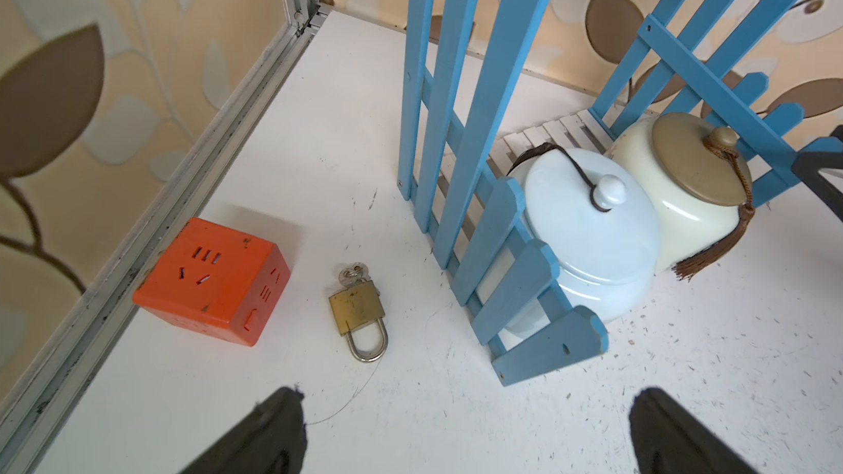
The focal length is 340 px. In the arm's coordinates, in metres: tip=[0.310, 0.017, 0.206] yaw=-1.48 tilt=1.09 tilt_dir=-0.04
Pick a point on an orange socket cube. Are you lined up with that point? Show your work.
Orange socket cube: at (217, 279)
Where the gripper would land if it went straight down: (405, 439)
Error right in the image ≈ -0.134 m
Error up in the image ≈ 0.079 m
Image right, in the arm's axes = (cos(yaw), sin(yaw)) = (cos(-1.48), sin(-1.48)) = (0.091, -0.996)
Image up, in the arm's axes = (-sin(yaw), cos(yaw)) = (0.996, 0.091)
Move = error right · image right + error up · image up = -0.134 · (0.091, -0.996) + 0.079 · (0.996, 0.091) = (0.066, 0.141) m
Target = tip + move = (0.310, 0.017) + (0.066, 0.141) = (0.376, 0.158) m
Distance to move = √(0.066² + 0.141²) = 0.156 m
Lined up (within 0.02 m)? 0.156 ≥ 0.02, so no
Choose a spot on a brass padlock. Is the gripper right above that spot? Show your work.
Brass padlock: at (357, 308)
Where the gripper would land if it went straight down: (405, 439)
Error right in the image ≈ -0.049 m
Error up in the image ≈ 0.083 m
Image right, in the arm's axes = (cos(yaw), sin(yaw)) = (cos(-1.48), sin(-1.48)) = (0.091, -0.996)
Image up, in the arm's axes = (-sin(yaw), cos(yaw)) = (0.996, 0.091)
Move = error right · image right + error up · image up = -0.049 · (0.091, -0.996) + 0.083 · (0.996, 0.091) = (0.078, 0.056) m
Target = tip + move = (0.310, 0.017) + (0.078, 0.056) = (0.388, 0.073) m
Distance to move = √(0.078² + 0.056²) = 0.096 m
Lined up (within 0.02 m)? 0.096 ≥ 0.02, so no
